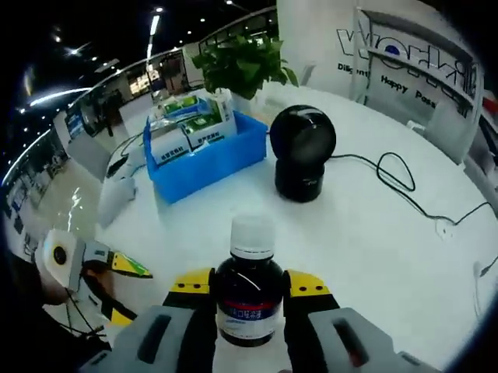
(1) Based on the image, is the white cap at pixel (x=253, y=232) less than 10mm across? Answer in JSON.
Solution: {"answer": false}
(2) If someone dragged the dark medicine bottle to the plant, would that drag bring the object closer to the camera or farther from it? Answer in JSON.
Solution: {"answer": "farther"}
(3) to bring the plant to the white cap at pixel (x=253, y=232), closer to camera or farther from camera? Answer in JSON.
Solution: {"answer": "closer"}
(4) The plant stays where it is. Does the white cap at pixel (x=253, y=232) need to move up or down in the image to get there? Answer in JSON.
Solution: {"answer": "up"}
(5) To reach the dark medicine bottle in this image, which way should the plant go vertically? Answer in JSON.
Solution: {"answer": "down"}
